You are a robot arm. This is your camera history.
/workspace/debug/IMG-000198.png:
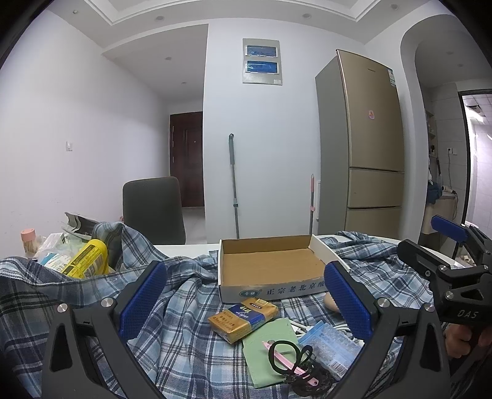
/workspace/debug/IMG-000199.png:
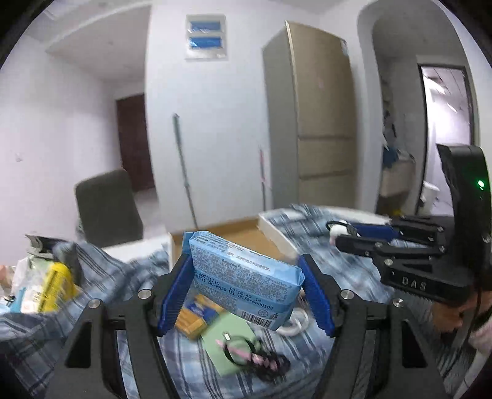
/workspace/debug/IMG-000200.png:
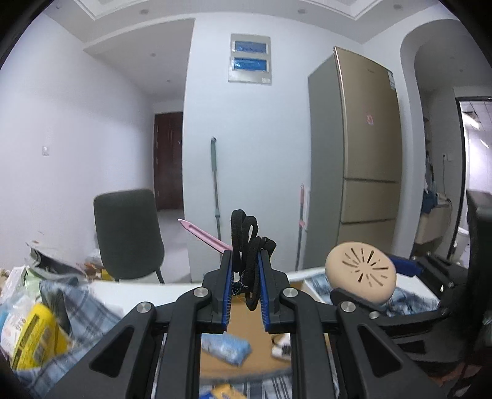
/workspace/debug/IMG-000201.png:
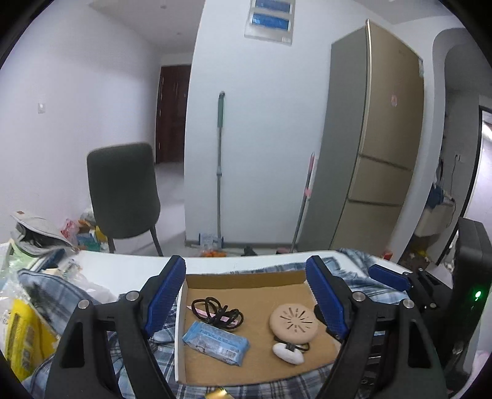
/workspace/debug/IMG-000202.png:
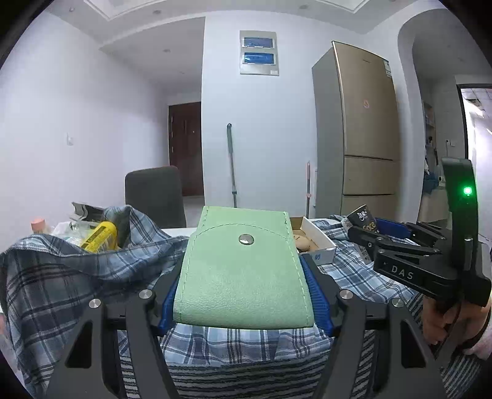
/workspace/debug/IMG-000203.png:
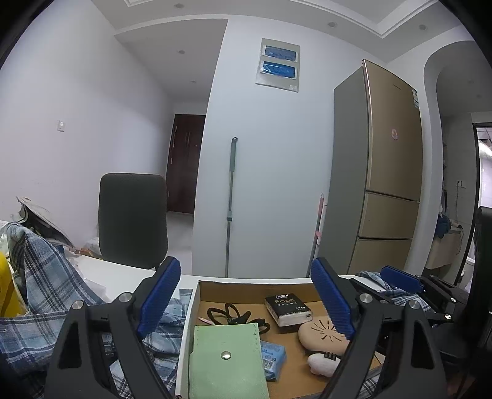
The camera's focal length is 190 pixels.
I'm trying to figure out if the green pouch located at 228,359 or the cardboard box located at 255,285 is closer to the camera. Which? the green pouch
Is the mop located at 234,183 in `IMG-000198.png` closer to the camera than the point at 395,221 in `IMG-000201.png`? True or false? false
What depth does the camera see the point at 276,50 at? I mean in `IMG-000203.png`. 112.4 cm
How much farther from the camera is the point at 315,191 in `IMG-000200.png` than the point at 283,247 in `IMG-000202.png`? 119.4 cm
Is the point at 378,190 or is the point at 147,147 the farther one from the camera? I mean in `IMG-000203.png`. the point at 147,147
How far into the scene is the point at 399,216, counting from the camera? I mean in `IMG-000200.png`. 113.2 cm
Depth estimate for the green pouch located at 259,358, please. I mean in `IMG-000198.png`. 17.0 cm
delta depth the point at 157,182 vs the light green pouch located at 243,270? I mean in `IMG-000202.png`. 92.3 cm
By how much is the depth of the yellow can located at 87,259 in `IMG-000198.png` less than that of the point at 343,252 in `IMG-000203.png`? 82.3 cm
